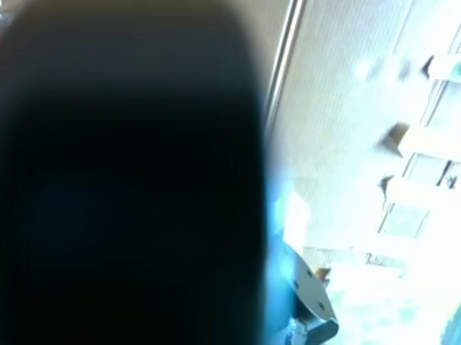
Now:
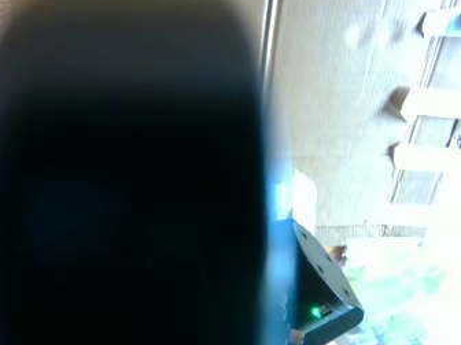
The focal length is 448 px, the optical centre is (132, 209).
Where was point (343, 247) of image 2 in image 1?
[328, 269]
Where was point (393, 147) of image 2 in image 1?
[386, 179]
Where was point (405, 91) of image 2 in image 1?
[405, 127]
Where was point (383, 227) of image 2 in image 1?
[367, 255]
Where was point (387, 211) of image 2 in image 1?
[374, 240]
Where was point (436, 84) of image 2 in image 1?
[435, 124]
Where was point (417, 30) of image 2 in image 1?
[423, 71]
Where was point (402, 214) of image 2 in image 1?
[387, 244]
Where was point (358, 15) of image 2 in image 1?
[370, 50]
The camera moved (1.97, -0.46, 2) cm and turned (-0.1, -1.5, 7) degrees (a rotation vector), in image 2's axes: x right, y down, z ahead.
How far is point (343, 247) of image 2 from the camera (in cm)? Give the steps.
In image 1: (328, 269)
Lens distortion: small
With the camera's turn undone = (328, 269) rotated by (0.1, 1.5, -7) degrees = (348, 244)
Disparity in x = 348 - 343 = 5 px, too small to triangulate
Depth ~ 102.3 cm
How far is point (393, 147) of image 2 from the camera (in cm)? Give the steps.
In image 1: (386, 179)
Lens distortion: small
With the camera's turn undone = (386, 179) rotated by (0.1, 1.5, -7) degrees = (396, 146)
Disparity in x = 396 - 393 = 3 px, too small to triangulate
Depth ~ 90.2 cm
